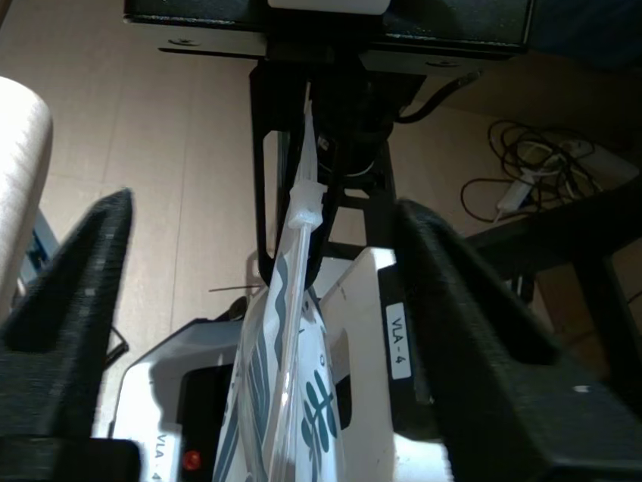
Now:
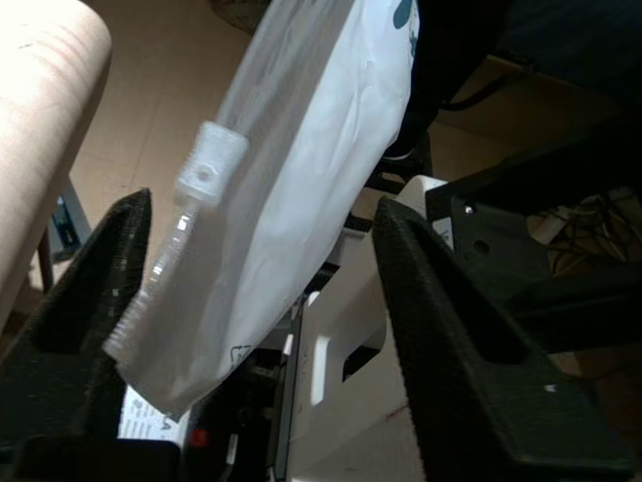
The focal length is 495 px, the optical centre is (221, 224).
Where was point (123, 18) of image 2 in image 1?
[71, 24]
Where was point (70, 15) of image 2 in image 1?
[3, 96]
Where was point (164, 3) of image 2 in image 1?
[112, 2]
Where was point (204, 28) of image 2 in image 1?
hidden
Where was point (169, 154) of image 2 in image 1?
[134, 163]
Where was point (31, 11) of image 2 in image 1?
out of view
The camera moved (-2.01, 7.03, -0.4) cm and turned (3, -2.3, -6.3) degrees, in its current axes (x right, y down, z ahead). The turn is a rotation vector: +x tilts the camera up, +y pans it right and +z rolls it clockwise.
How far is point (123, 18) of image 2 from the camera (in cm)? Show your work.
Same point in image 1: (71, 24)
Lens distortion: small
Without the rotation = (71, 24) rotated by (-3, 2.3, 6.3) degrees = (116, 42)
Shift in y = 42 − 18 = 24 px
Pixels from centre = 42 − 224 = -182 px
Depth = (focal length × move down − pixels from centre × move ahead) / shift = (495 × 7.03 − (-182) × (-0.4)) / 24 = (3479.85 − 72.8) / 24 = 3407.05 / 24 = 142.0 cm
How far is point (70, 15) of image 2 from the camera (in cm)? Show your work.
Same point in image 1: (3, 96)
Lens distortion: small
Without the rotation = (3, 96) rotated by (-3, 2.3, 6.3) degrees = (42, 104)
Shift in y = 104 − 15 = 89 px
Pixels from centre = 104 − 224 = -120 px
Depth = (focal length × move down − pixels from centre × move ahead) / shift = (495 × 7.03 − (-120) × (-0.4)) / 89 = (3479.85 − 48) / 89 = 3431.85 / 89 = 38.6 cm
